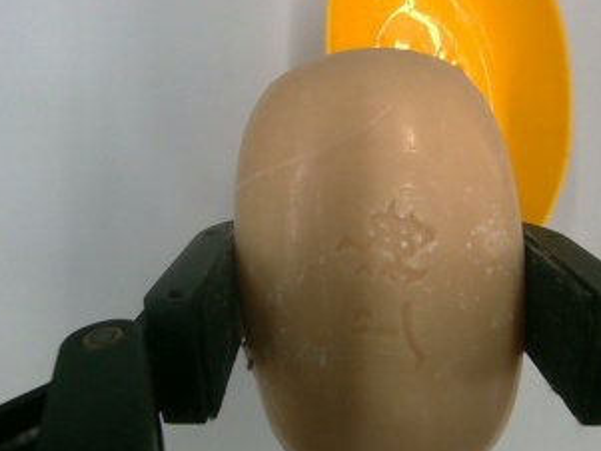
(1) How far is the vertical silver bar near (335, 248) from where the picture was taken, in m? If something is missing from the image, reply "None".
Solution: None
